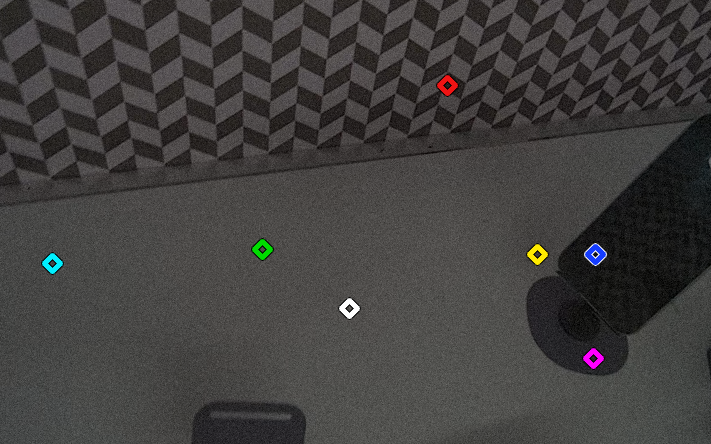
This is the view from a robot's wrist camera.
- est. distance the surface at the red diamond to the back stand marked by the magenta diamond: 26.3 cm
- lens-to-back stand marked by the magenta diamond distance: 48.1 cm
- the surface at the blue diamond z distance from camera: 43.7 cm
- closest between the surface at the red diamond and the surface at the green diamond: the surface at the green diamond
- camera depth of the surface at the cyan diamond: 44.9 cm
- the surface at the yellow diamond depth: 53.4 cm
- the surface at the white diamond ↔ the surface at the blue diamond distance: 18.9 cm
